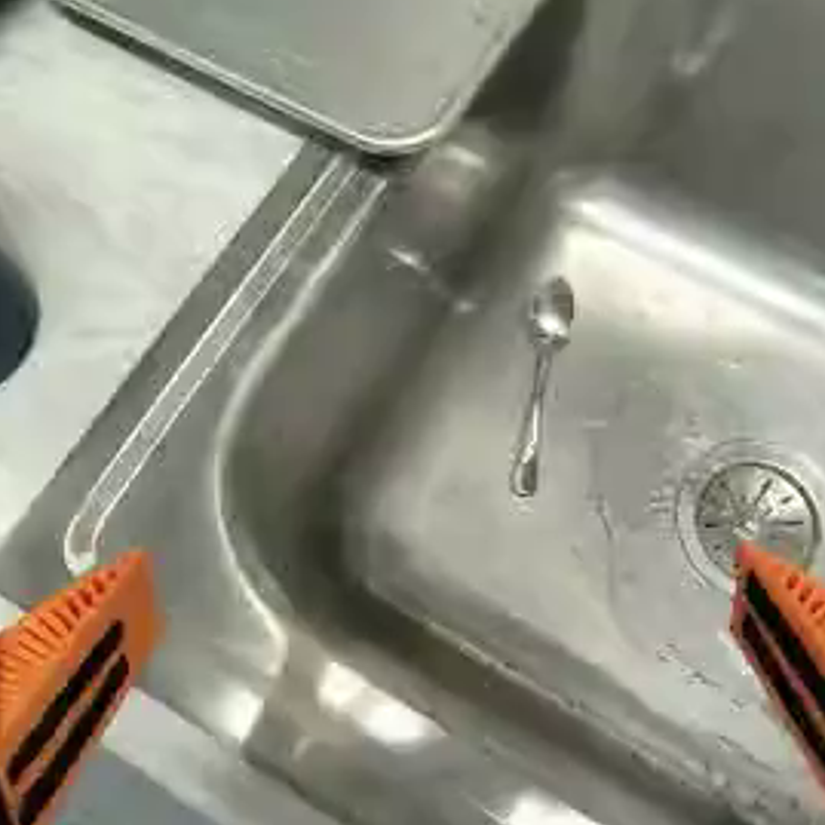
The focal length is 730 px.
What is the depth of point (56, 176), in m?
0.331
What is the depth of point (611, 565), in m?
0.478
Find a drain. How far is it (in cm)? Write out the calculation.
Location: (749, 498)
Edge pixels: (683, 532), (814, 501)
Apparent size = √((814 - 683)² + (532 - 501)²) = 135 px
Real size ≈ 9.1 cm
Distance from the camera = focal length × real size / apparent size = 730 × 9.1 / 135 = 49.2 cm
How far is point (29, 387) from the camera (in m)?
0.302
